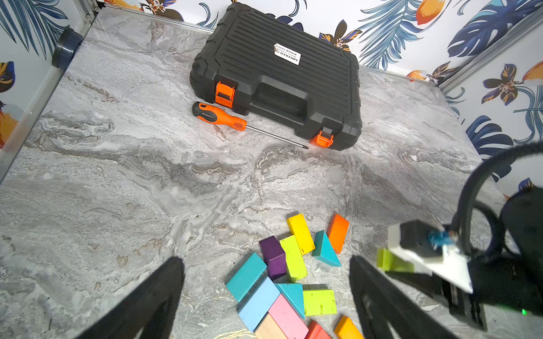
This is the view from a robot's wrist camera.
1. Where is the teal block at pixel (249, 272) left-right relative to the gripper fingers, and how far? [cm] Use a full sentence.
Laterally, the teal block at pixel (249, 272) lies away from the gripper tips by 2.7 centimeters left.
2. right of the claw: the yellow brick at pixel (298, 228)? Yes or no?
Yes
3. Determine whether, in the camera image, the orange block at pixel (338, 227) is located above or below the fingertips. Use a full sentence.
In the camera image, the orange block at pixel (338, 227) is above the fingertips.
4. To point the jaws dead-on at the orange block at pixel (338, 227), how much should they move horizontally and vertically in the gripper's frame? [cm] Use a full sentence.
The sideways and vertical offset from the gripper's axis to the orange block at pixel (338, 227) is 13.4 centimeters right and 18.0 centimeters down.
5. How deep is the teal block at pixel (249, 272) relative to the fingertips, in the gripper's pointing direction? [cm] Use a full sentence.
Looking down the gripper's axis, the fingertips are behind the teal block at pixel (249, 272) by 12.3 centimeters.
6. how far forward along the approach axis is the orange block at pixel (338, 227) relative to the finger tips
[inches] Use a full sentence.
In the pointing direction, the distance still to close between the jaws and the orange block at pixel (338, 227) is 8.0 inches.
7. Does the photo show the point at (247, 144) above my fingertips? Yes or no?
Yes.
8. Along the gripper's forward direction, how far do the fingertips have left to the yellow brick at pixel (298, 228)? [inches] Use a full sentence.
Looking down the gripper's axis, the fingertips are behind the yellow brick at pixel (298, 228) by 7.4 inches.
